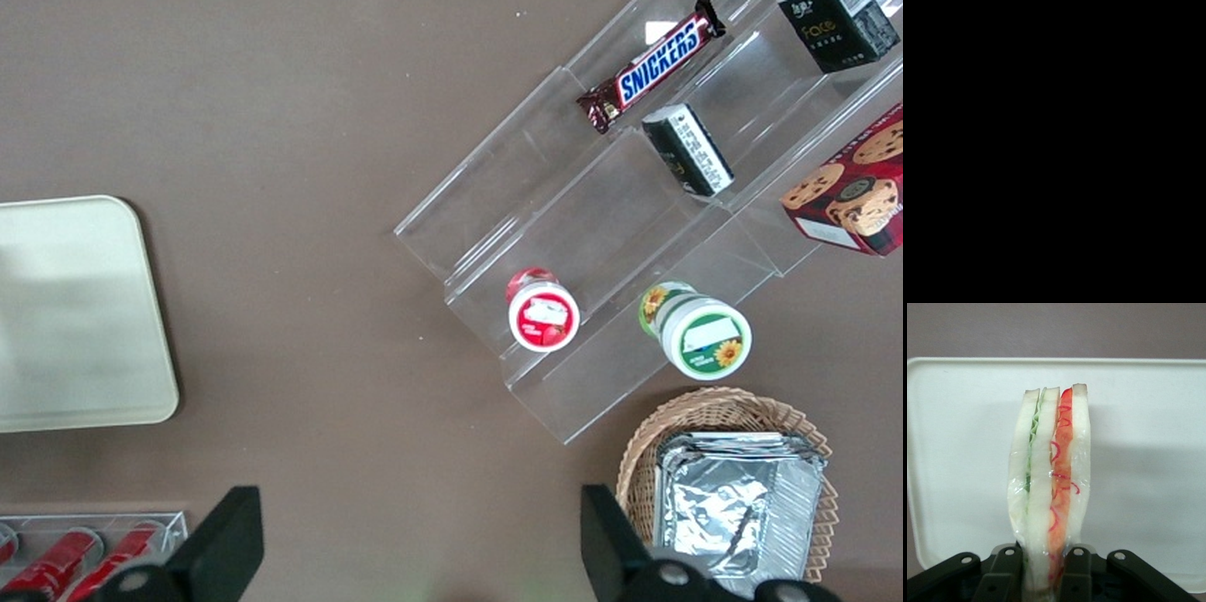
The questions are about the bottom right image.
What's the z-distance of the tray at (1163, 459) from the camera (cm)? Leave out the unit.

26.0

Which is the closer of the two, the surface at (1174, 368) or the surface at (923, 451)?

surface at (1174, 368)

How far back from the surface at (1014, 579) is the surface at (1121, 364) along the optical axis (cm)? Leave out the unit.

14.4

From where this photo was taken, how far away is the surface at (929, 448) (cm)? Leave out the unit.

28.2

Camera distance of the surface at (1165, 556) (cm)? Leave out the unit.

28.3

